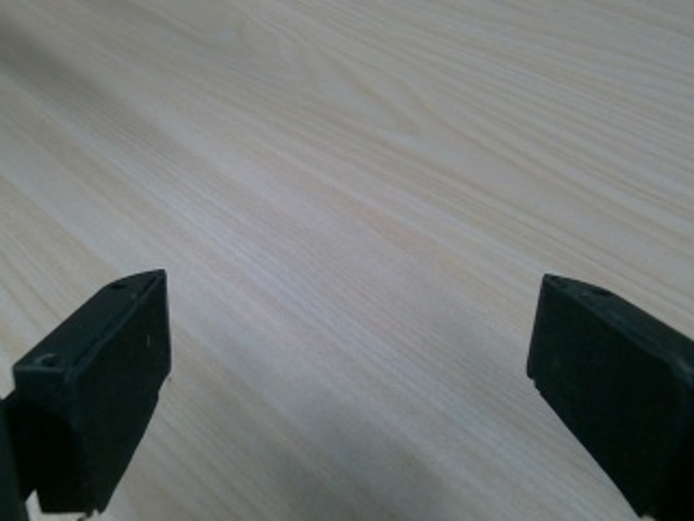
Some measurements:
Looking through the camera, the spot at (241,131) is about 19.8 centimetres away.
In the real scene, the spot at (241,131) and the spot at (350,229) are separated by 6.7 centimetres, point to point.
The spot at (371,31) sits 25.2 centimetres from the camera.
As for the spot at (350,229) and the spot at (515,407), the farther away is the spot at (350,229).
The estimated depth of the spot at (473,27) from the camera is 26.4 centimetres.
